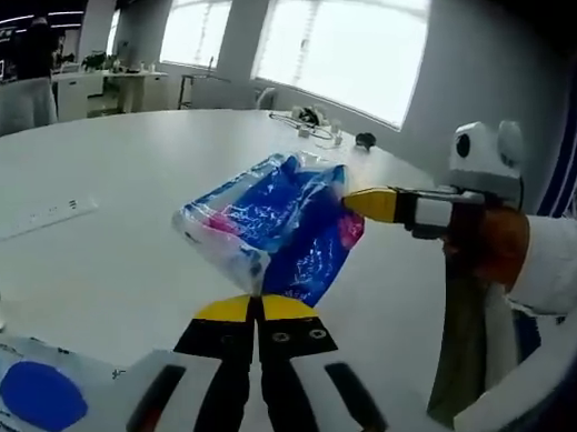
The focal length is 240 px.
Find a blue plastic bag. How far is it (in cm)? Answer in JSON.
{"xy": [276, 228], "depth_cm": 14.3}
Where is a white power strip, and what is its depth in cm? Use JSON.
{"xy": [68, 208], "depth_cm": 30.7}
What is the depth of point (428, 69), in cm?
135.8
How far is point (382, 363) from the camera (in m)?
0.20
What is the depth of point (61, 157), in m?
0.43
